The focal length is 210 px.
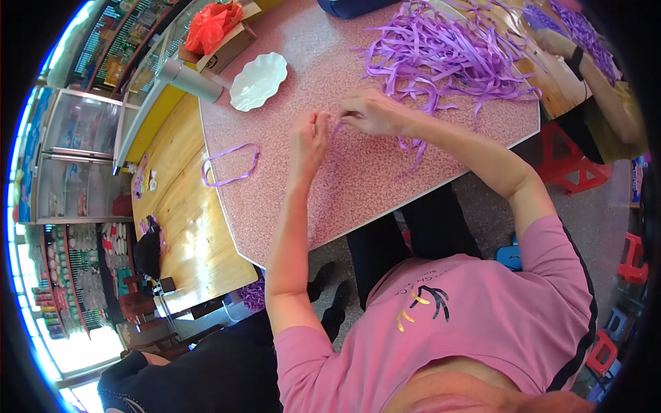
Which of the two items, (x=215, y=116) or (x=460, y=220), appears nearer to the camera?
(x=460, y=220)

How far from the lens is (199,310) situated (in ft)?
3.742

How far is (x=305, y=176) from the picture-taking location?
343 mm

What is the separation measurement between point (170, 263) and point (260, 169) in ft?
2.043

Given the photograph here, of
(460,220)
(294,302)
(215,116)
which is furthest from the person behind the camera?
(215,116)

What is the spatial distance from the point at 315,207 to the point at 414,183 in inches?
7.85

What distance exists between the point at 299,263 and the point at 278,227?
7.3 centimetres

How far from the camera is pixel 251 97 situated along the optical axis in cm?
46.4

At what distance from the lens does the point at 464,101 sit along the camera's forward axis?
32.6 centimetres

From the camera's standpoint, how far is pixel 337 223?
413 millimetres

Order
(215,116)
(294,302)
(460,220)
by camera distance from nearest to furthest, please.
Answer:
(294,302) → (460,220) → (215,116)

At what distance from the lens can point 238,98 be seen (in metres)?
0.473

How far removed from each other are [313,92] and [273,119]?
0.115 meters

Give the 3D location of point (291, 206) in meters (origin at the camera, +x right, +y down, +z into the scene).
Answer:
(-0.070, -0.014, 0.348)

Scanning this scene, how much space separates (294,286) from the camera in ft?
1.154

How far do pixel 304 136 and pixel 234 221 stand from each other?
11.90 inches

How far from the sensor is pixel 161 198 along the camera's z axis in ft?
2.250

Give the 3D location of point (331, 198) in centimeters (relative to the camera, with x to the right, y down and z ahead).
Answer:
(-0.4, -3.2, 41.7)

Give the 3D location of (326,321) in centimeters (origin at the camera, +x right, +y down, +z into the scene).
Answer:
(-3.5, 53.0, 95.3)

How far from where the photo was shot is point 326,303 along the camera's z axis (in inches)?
47.80

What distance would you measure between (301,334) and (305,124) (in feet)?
1.076
